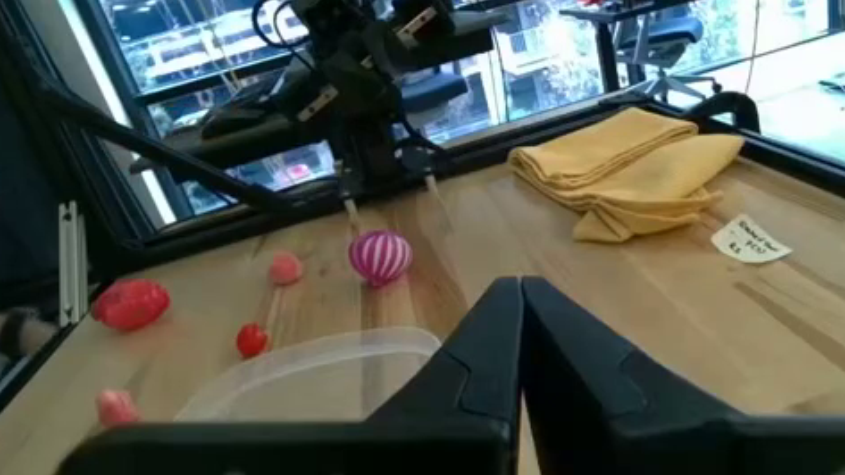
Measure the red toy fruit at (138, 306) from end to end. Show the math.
Real span ≈ 6.8 cm
Endpoints: (93, 306), (167, 306)
Span in pixels = 167 − 93 = 74 px
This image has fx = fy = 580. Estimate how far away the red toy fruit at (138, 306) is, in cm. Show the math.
Distance = focal length × real span / span in pixels = 580 × 6.8 / 74 = 53.3 cm
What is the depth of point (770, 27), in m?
3.95
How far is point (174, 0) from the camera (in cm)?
322.3
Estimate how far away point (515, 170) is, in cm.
70.8
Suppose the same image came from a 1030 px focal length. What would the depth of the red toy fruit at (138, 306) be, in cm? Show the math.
Distance = focal length × real span / span in pixels = 1030 × 6.8 / 74 = 94.6 cm
